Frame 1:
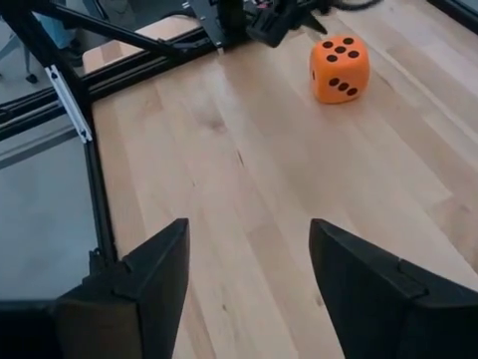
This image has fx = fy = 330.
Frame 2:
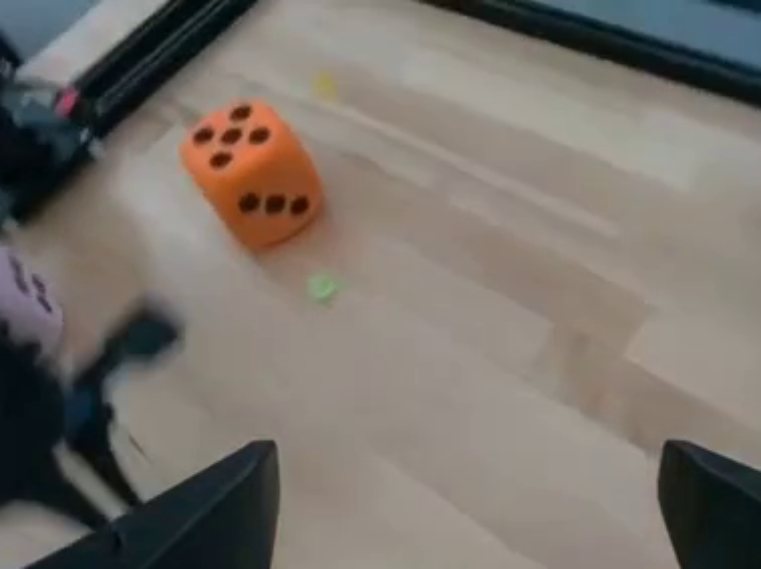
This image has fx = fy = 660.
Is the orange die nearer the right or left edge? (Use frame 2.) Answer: left
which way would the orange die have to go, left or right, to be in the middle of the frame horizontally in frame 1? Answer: left
